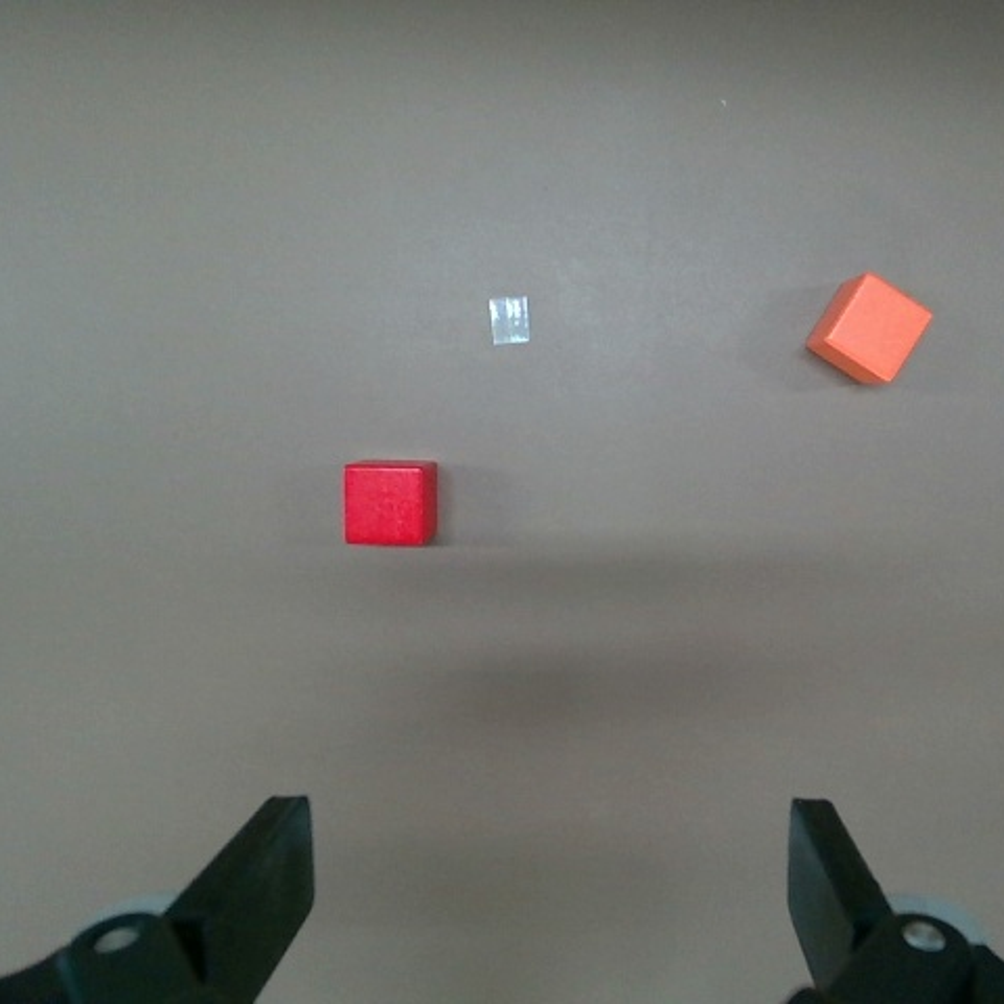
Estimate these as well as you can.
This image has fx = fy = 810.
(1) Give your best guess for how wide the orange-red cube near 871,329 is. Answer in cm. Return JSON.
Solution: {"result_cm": 5.6}
